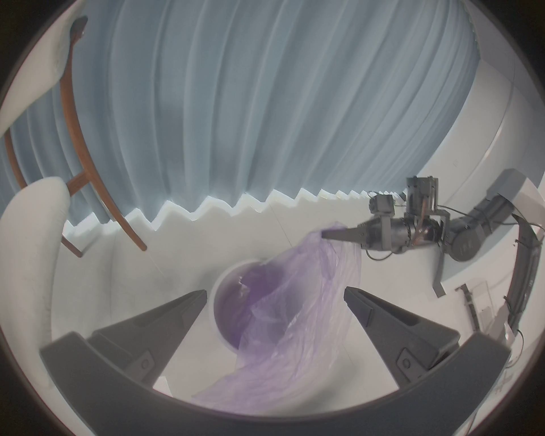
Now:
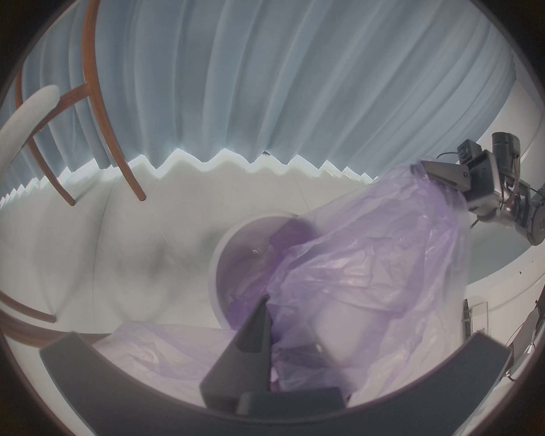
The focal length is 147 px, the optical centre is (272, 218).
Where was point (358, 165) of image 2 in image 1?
[331, 186]
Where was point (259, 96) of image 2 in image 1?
[230, 152]
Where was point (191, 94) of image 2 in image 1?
[173, 159]
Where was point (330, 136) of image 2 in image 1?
[299, 171]
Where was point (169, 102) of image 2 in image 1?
[156, 165]
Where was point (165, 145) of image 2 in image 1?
[157, 200]
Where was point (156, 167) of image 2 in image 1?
[150, 220]
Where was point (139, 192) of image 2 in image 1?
[140, 243]
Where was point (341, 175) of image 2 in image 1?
[317, 198]
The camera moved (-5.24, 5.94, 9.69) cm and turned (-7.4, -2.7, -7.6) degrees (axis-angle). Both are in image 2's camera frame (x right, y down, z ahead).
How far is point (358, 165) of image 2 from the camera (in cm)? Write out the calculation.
Same point in image 1: (331, 186)
Lens distortion: too large to triangulate
Depth: about 83.7 cm
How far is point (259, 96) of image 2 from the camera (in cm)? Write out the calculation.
Same point in image 1: (230, 152)
Lens distortion: too large to triangulate
Depth: about 37.5 cm
